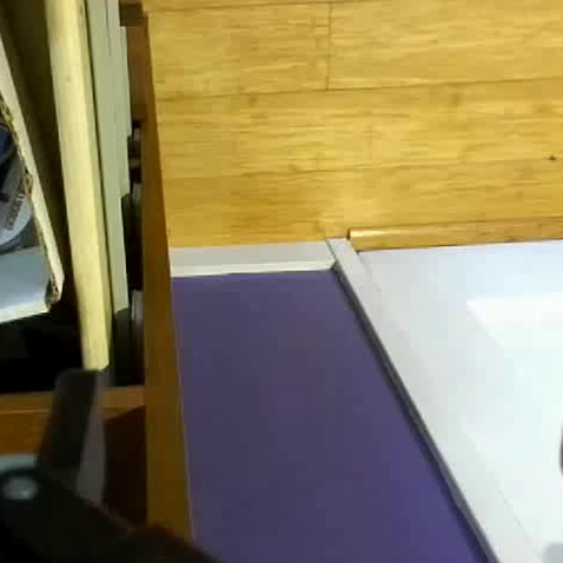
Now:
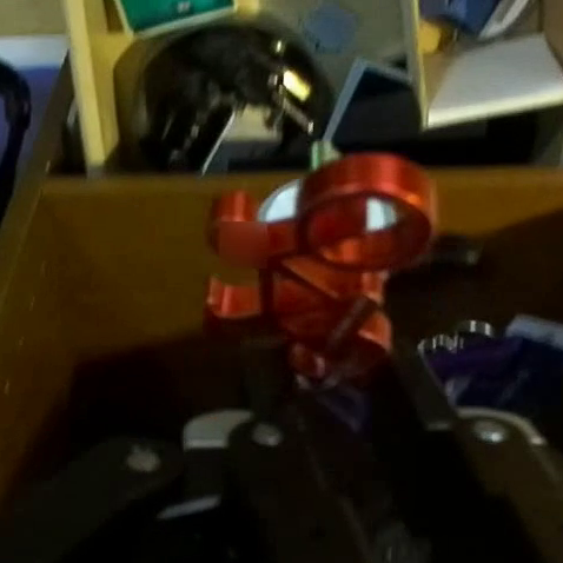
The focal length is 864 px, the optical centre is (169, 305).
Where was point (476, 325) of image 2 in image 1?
out of view
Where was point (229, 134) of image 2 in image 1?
out of view
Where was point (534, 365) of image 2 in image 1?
out of view
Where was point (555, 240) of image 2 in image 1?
hidden
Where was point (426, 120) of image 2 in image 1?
out of view
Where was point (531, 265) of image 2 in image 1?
hidden
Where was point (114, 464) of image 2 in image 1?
on the gripper
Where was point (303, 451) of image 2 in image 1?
on the gripper
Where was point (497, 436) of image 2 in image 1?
on the gripper
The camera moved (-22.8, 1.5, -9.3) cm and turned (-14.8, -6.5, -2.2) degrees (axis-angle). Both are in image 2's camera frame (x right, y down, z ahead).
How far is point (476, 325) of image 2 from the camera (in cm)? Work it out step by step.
In image 1: out of view, so can't triangulate
Estimated depth: about 53.7 cm
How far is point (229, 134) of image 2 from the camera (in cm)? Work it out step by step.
In image 1: out of view, so can't triangulate
Estimated depth: about 59.0 cm
